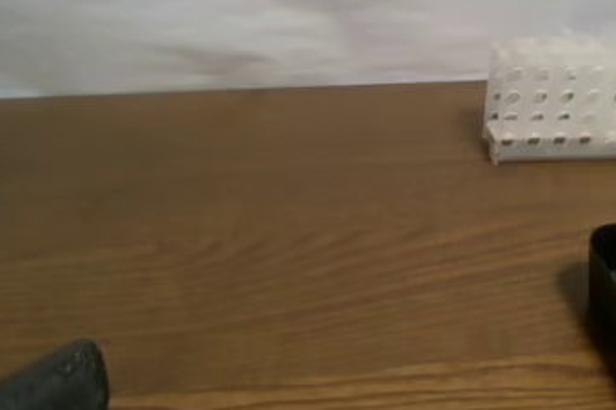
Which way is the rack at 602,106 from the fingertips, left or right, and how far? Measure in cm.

14.9 centimetres right

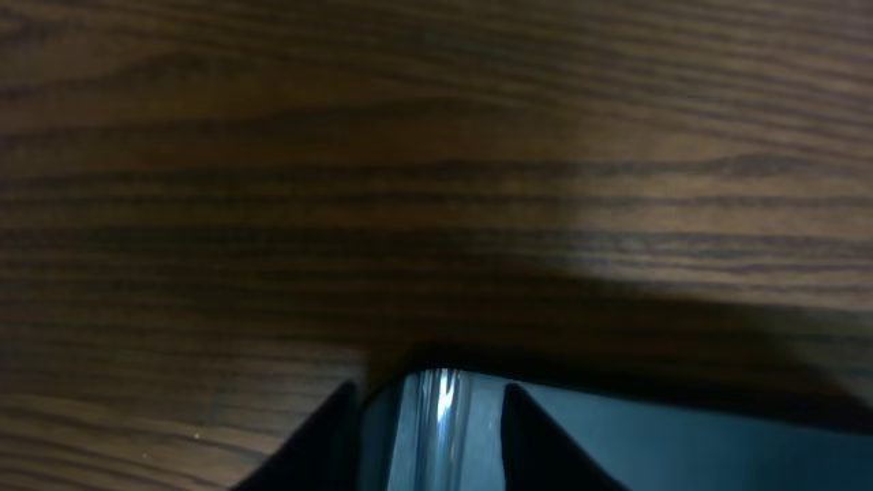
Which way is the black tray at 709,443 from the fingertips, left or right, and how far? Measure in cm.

9.3 centimetres right

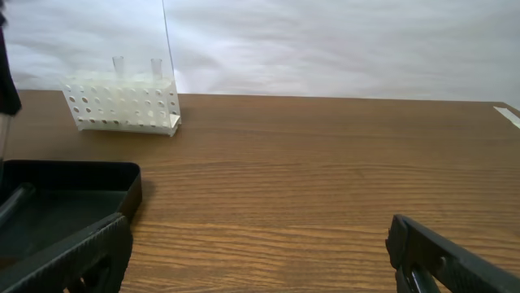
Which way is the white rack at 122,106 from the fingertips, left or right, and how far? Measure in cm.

23.8 centimetres left

